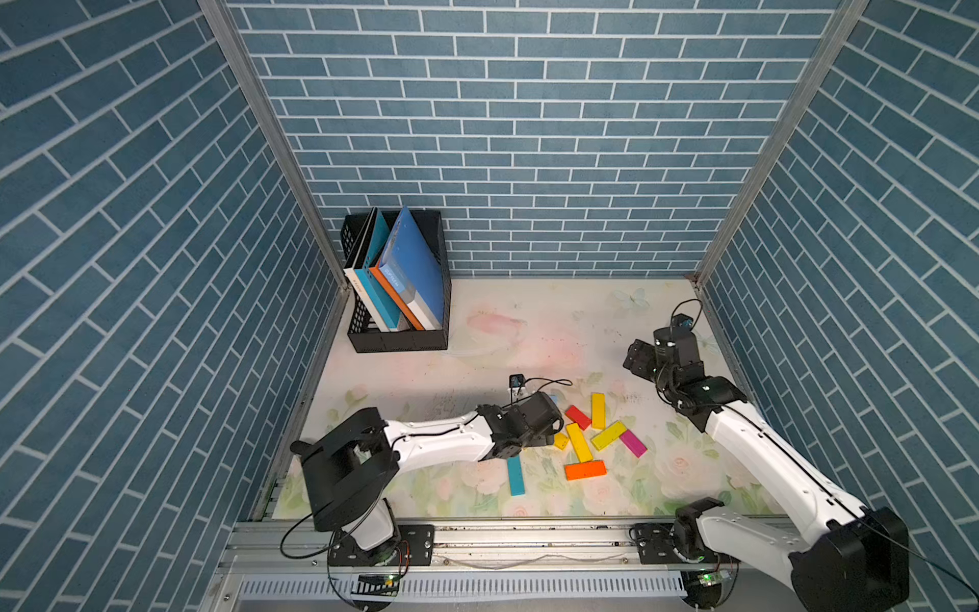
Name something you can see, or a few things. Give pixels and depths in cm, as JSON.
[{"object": "white black book", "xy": [374, 313], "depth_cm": 93.3}, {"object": "orange block", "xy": [577, 472], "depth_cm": 85.1}, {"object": "teal book", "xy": [379, 299], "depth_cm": 89.3}, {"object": "black mesh book basket", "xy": [367, 334], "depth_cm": 110.4}, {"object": "orange spine book", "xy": [405, 311], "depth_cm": 94.4}]
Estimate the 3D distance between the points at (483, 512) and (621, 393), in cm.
44.7
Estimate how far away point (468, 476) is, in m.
0.84
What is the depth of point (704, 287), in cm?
128.0
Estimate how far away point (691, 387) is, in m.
0.59
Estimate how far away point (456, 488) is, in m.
0.83
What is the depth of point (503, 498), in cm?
81.5
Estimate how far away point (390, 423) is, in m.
0.49
